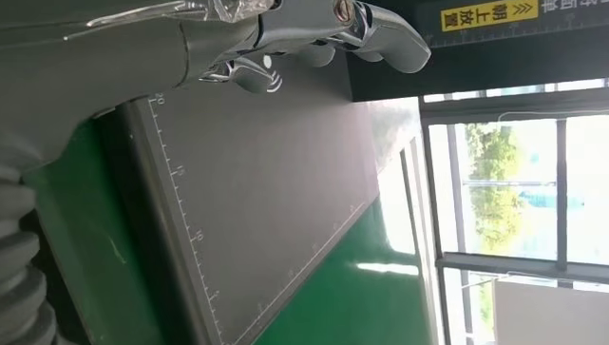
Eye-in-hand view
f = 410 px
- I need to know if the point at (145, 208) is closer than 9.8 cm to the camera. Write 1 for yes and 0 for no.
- 0
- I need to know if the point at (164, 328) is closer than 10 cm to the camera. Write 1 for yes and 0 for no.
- 0
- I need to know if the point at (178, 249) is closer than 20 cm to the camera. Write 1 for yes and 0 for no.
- 0
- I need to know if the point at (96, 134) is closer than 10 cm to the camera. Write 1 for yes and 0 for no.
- 0
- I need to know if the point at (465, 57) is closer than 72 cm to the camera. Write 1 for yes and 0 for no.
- 1
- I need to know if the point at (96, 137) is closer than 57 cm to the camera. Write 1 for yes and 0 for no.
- 1
